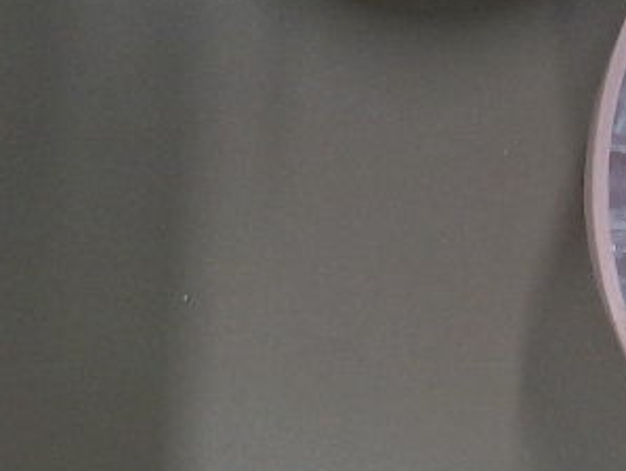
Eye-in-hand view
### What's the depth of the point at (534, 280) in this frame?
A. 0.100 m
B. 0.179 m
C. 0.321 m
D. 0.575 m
C

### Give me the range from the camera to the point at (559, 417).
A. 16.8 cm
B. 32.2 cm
B

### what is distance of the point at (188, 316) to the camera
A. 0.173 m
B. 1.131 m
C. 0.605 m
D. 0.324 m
D

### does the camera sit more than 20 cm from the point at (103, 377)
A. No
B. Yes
B

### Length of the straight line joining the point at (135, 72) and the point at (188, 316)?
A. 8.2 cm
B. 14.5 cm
A

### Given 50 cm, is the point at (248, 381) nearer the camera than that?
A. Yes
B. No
A

